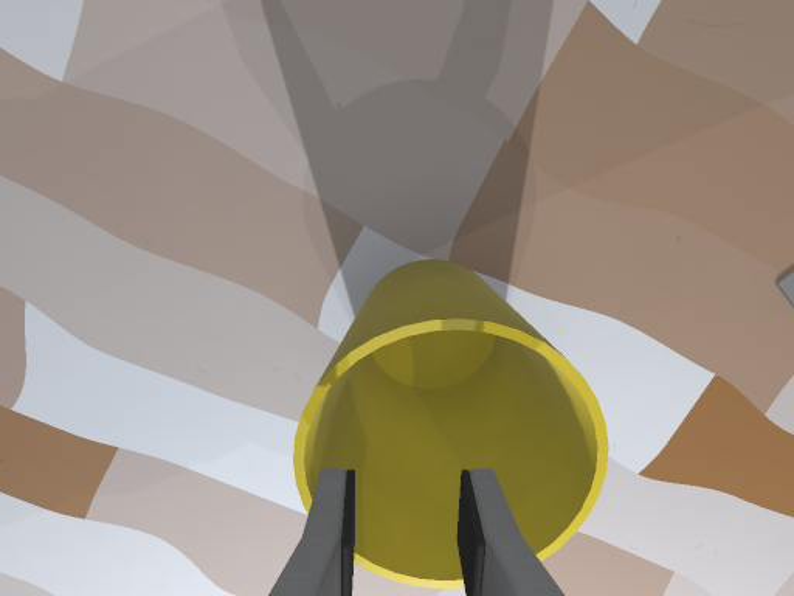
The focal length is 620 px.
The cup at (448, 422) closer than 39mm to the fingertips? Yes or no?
No.
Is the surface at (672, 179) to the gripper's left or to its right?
Right.
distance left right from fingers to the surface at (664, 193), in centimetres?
Right 10.7cm.
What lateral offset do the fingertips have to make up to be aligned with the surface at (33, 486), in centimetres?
Left 17.1cm.
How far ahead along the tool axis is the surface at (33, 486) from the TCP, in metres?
0.121m.
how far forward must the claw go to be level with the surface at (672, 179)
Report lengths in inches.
4.5in.
